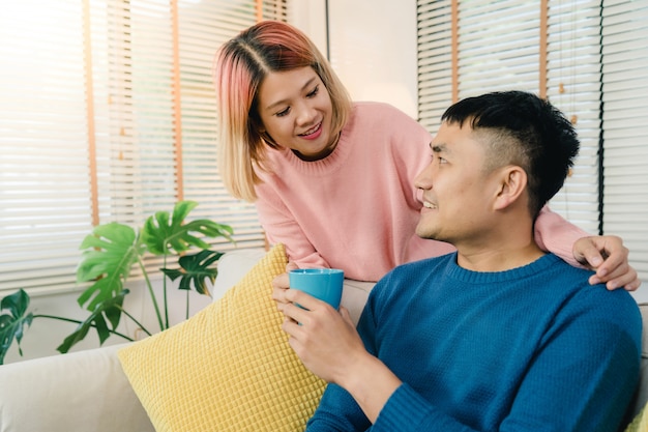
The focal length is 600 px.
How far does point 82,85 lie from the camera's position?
3.16 m

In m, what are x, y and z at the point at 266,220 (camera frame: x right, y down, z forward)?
(-0.16, 0.01, 1.71)

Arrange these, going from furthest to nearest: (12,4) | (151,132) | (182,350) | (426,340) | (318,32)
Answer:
(318,32)
(151,132)
(12,4)
(182,350)
(426,340)

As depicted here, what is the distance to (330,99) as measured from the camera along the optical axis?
1.53m

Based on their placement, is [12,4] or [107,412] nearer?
[107,412]

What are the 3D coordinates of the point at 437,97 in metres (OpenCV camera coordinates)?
(0.72, -0.75, 3.76)

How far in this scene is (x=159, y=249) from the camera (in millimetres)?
2918

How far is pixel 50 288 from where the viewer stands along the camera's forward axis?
10.0ft

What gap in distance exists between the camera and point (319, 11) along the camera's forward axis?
13.8 ft

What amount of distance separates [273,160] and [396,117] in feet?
1.18

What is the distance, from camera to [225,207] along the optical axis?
385 centimetres

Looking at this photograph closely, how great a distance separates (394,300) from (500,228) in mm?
284

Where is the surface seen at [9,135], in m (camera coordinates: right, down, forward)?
(-1.54, -0.40, 2.92)

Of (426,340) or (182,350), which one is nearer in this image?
(426,340)

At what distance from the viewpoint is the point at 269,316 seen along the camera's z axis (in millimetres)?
1331

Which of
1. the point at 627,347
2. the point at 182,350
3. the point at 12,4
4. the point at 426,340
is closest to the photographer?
the point at 627,347

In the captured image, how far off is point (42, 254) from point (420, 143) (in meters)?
2.27

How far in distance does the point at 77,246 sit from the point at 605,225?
269 cm

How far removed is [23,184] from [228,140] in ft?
6.07

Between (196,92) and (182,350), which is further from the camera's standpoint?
(196,92)

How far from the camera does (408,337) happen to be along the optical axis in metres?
1.15

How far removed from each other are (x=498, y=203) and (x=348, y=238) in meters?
0.59

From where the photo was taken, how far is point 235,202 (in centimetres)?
392
